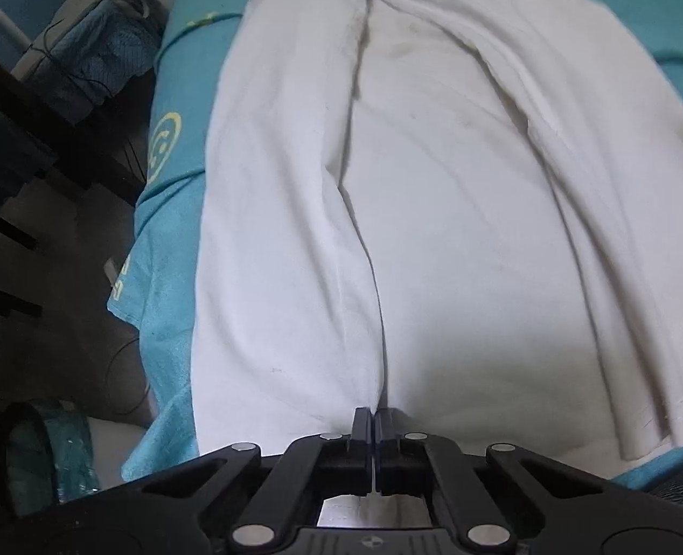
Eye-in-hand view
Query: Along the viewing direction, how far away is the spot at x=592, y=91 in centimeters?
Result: 19
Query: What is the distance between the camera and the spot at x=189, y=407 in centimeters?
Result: 20
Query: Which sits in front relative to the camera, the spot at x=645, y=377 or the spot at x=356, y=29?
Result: spot at x=645, y=377
